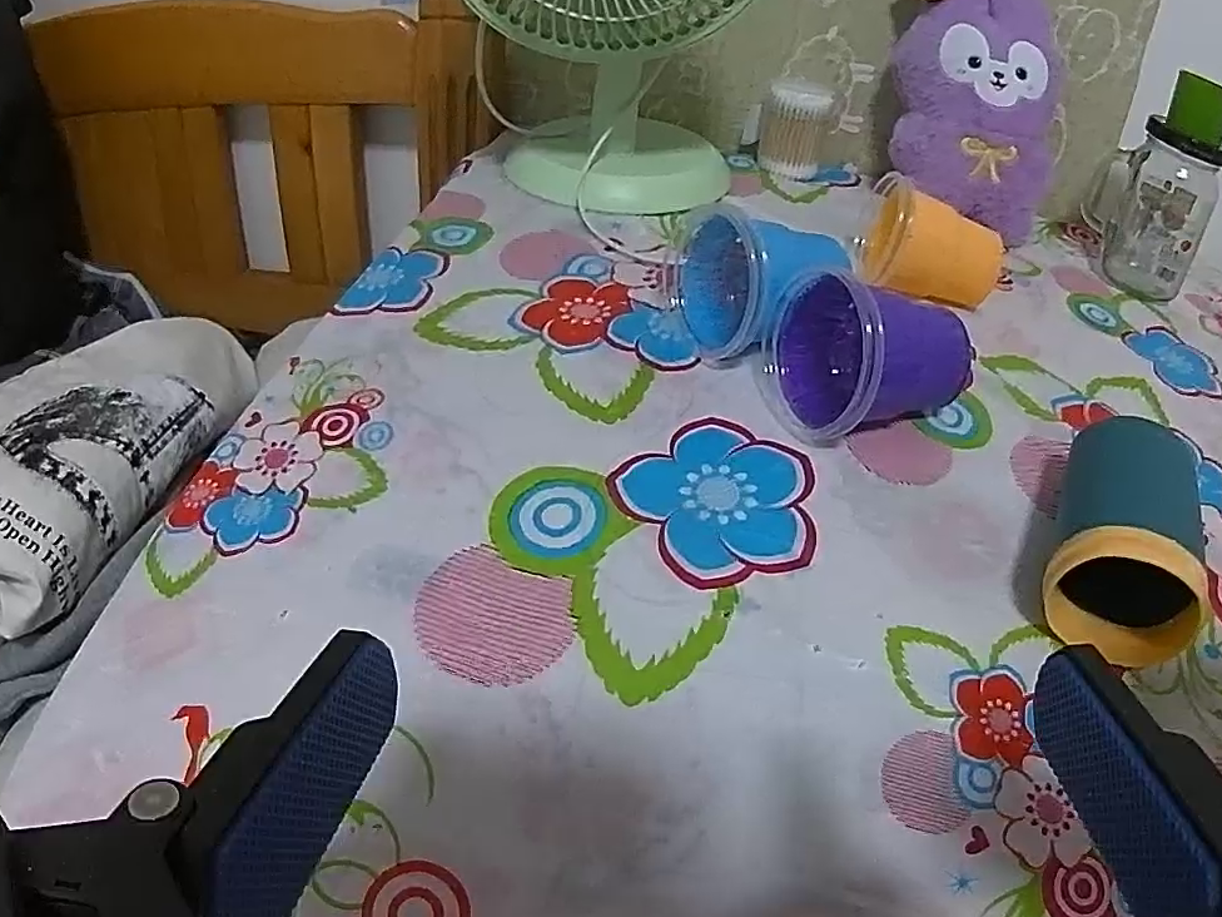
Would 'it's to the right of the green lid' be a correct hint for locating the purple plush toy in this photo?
No
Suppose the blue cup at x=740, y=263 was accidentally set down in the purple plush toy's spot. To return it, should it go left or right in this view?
Left
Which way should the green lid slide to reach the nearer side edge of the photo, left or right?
Right
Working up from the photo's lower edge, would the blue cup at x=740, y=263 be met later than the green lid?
No
